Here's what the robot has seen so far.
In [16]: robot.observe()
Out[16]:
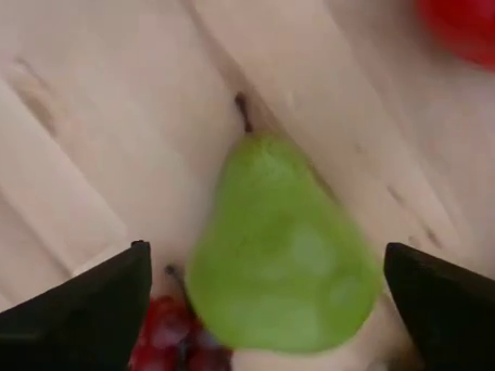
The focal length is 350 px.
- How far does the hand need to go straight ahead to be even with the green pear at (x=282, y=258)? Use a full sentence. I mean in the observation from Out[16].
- Depth-wise, along the approach, the green pear at (x=282, y=258) lies in front of the fingers by 0.006 m.
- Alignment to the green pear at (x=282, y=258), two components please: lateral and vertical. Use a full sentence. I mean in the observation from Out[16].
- In the plane perpendicular to the gripper's axis, the tool must move to align with the green pear at (x=282, y=258) by 0.004 m to the right and 0.004 m down.
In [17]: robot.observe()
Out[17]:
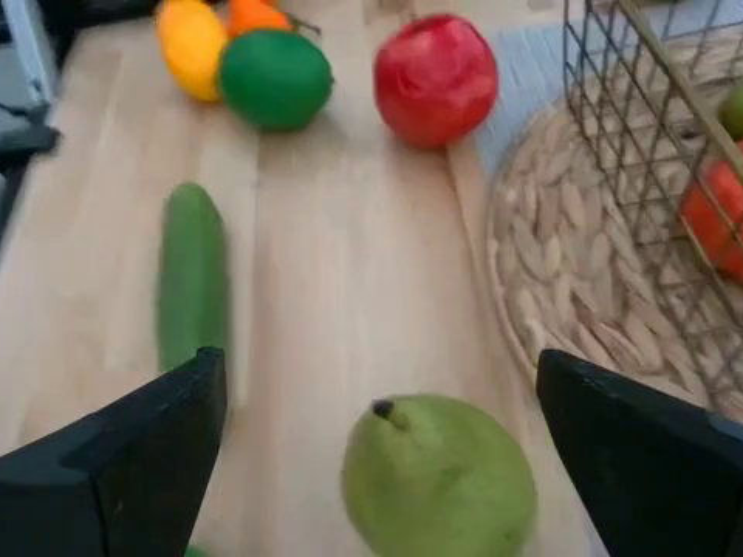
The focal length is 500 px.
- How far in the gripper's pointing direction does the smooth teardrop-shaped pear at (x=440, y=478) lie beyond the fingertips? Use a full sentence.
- Only counting the approach direction, the smooth teardrop-shaped pear at (x=440, y=478) is forward of the fingertip plane by 0.041 m.
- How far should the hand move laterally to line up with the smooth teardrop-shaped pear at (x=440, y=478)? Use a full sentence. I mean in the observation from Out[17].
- The lateral offset of the smooth teardrop-shaped pear at (x=440, y=478) from the gripper fingertips is 0.023 m to the right.
